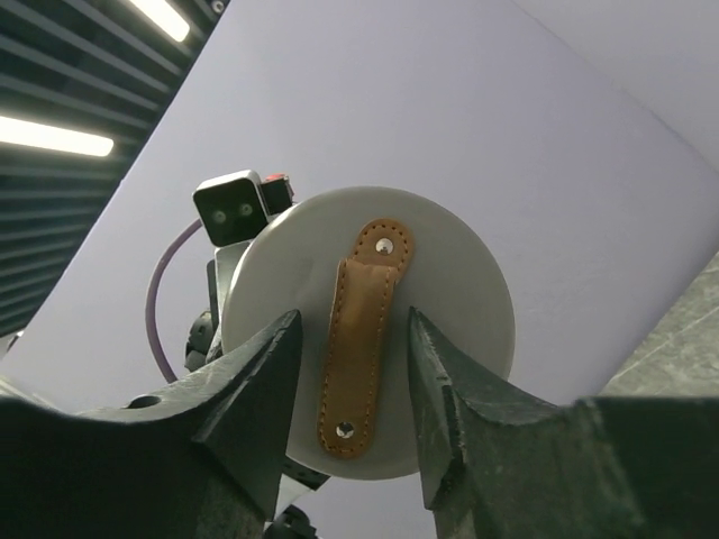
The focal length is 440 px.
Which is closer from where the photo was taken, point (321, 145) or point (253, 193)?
point (253, 193)

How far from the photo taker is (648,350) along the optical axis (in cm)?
72.1

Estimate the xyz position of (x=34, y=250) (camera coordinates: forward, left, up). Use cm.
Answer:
(299.1, 228.7, 11.2)

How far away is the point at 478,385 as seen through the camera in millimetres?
84

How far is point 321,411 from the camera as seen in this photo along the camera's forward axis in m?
0.151

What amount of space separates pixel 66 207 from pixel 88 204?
7.65 inches

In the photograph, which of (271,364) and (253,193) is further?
(253,193)

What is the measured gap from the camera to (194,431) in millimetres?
62

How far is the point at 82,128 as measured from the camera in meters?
2.742

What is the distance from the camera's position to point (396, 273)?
14.3cm

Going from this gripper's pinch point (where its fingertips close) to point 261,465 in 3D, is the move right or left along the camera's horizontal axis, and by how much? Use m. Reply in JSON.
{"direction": "left", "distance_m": 0.018}

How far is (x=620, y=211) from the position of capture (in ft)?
2.443

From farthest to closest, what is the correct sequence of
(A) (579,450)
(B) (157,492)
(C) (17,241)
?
(C) (17,241) → (B) (157,492) → (A) (579,450)

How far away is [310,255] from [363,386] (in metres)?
0.048

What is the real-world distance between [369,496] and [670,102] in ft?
2.764

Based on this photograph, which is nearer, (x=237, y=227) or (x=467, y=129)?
(x=237, y=227)

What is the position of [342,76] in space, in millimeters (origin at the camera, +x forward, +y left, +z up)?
(711, 42, 308)

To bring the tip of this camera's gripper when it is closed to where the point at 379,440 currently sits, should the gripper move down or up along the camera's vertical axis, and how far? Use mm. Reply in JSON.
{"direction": "down", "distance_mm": 42}

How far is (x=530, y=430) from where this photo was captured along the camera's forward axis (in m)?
0.042

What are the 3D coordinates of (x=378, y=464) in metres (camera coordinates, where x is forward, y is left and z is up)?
(0.155, -0.003, -0.069)

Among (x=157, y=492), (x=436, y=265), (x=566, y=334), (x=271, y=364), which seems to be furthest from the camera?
(x=566, y=334)

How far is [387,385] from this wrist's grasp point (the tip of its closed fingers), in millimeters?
25

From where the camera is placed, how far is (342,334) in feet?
0.475

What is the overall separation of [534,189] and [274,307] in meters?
0.679

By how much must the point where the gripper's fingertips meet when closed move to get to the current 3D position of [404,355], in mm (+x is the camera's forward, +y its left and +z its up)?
(1, -18, -11)

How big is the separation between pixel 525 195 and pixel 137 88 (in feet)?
10.147

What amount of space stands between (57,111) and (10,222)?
76.5cm
